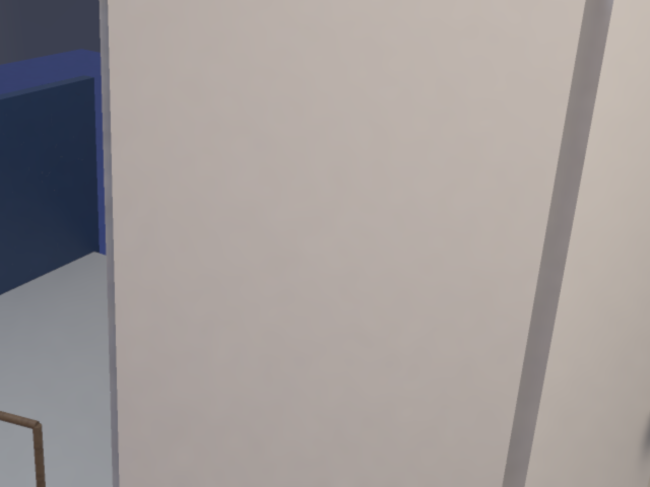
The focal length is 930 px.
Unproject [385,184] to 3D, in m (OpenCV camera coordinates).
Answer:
(0.027, -0.026, 0.412)

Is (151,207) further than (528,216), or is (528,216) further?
(528,216)

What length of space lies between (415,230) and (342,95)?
7.3 cm

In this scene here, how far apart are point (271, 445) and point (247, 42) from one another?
0.199 m

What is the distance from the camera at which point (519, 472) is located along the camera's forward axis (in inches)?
19.17

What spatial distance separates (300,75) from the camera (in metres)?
0.386

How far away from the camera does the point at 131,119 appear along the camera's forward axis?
1.252 ft

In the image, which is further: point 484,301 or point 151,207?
point 484,301

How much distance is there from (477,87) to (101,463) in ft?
2.446

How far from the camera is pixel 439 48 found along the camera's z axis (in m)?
0.391

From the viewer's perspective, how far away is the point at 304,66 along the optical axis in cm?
38.5

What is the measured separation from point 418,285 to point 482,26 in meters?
0.122

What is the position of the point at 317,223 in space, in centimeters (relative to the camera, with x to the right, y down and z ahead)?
(-0.3, -0.9, 41.4)

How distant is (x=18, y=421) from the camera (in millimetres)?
652

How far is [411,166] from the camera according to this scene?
0.411 metres

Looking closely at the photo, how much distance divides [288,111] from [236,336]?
0.358ft

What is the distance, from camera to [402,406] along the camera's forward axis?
46.1 cm

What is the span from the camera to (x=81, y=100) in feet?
4.607

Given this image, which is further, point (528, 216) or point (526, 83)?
point (528, 216)

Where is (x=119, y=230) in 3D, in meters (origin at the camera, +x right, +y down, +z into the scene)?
(-0.088, -0.005, 0.400)

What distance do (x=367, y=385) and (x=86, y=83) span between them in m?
1.072
